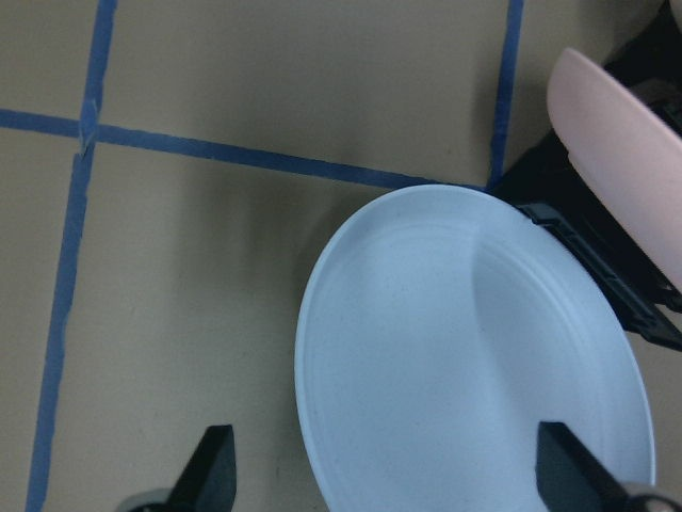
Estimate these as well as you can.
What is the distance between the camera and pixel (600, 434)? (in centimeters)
26.4

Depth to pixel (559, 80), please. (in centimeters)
20.1

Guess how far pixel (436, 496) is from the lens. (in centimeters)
23.9

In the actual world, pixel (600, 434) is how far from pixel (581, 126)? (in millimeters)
171

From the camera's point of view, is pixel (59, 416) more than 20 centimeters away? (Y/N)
Y

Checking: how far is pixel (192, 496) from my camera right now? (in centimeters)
11.1

